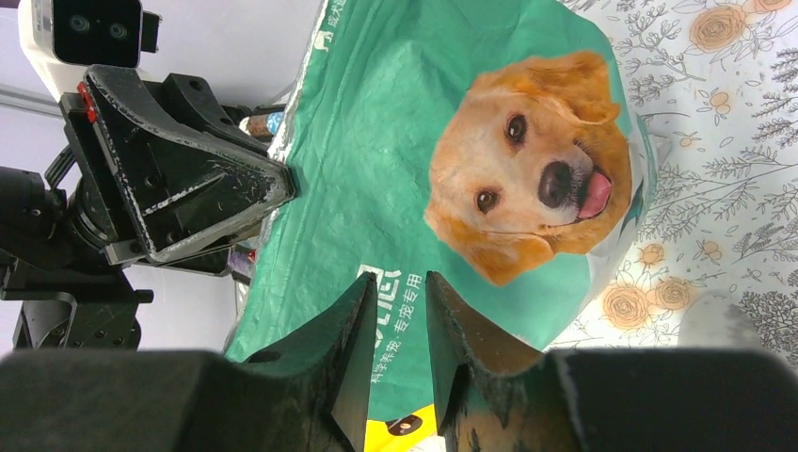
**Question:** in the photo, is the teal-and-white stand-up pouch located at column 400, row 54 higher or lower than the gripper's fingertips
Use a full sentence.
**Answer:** In the photo, the teal-and-white stand-up pouch located at column 400, row 54 appears higher than the gripper's fingertips.

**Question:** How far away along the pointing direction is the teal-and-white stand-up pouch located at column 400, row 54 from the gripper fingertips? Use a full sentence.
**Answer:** The fingertips would draw even with the teal-and-white stand-up pouch located at column 400, row 54 after a forward move of 0.073 m.

